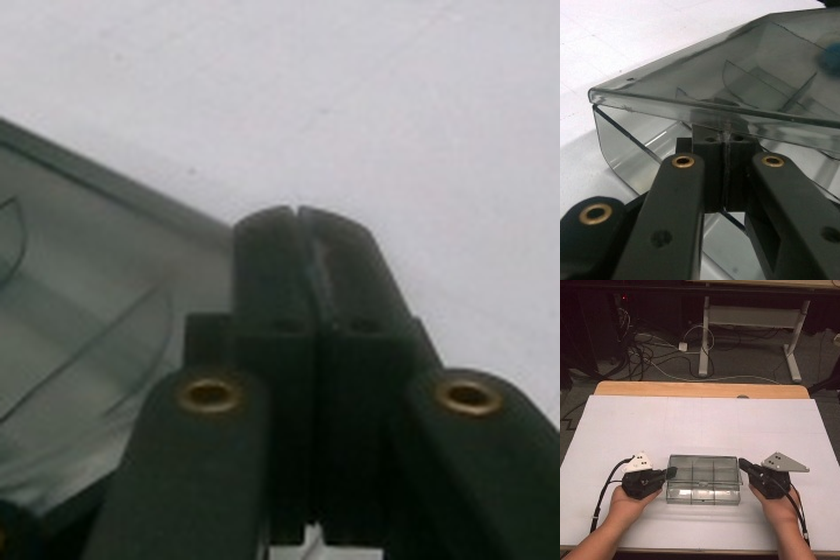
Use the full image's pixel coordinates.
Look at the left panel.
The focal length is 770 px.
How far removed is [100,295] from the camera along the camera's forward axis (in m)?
0.223

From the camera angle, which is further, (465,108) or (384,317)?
(465,108)

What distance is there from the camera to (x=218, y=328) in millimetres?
88

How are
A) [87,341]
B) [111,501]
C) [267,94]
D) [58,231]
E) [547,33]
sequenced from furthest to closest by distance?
[547,33]
[267,94]
[58,231]
[87,341]
[111,501]

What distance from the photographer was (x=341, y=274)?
0.093 metres

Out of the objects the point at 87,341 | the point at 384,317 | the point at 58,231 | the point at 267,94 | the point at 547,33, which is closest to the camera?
the point at 384,317

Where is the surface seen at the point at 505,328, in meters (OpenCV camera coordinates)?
(0.060, 0.013, 0.212)

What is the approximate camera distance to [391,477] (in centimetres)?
7.8

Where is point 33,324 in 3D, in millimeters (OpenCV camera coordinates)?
(-70, 12, 214)

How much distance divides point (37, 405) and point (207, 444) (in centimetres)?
14.0

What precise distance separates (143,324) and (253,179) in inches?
2.90

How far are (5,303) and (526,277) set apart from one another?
151mm

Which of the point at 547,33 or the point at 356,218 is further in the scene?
the point at 547,33

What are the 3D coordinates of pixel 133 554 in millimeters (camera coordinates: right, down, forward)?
(-10, 19, 54)

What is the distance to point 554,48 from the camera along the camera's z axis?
12.88 inches

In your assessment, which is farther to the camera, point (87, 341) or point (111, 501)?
point (87, 341)

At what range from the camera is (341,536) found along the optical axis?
0.271 feet

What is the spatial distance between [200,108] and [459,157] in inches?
3.93

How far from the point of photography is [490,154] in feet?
0.890

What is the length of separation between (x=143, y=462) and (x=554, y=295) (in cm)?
18.1

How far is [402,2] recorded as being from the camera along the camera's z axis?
0.363 metres

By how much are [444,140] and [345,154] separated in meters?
0.037

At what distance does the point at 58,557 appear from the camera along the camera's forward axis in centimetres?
6.3
